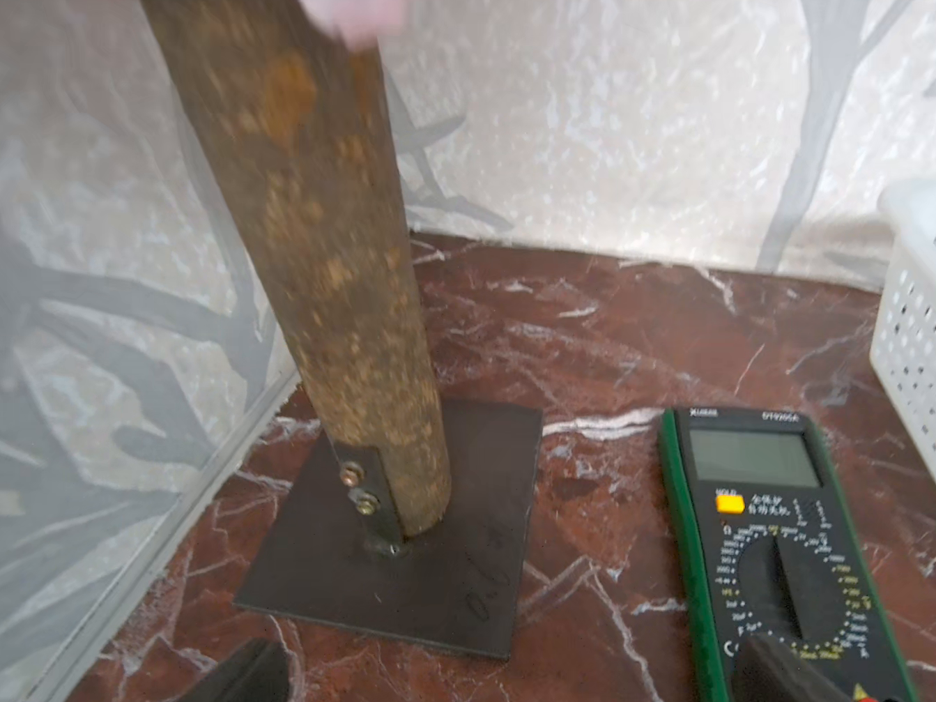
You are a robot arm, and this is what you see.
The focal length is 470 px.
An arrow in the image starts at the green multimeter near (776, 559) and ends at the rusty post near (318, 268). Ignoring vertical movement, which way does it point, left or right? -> left
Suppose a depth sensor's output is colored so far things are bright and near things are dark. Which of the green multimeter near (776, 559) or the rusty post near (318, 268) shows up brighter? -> the green multimeter
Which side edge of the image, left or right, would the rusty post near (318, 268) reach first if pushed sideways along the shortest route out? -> left
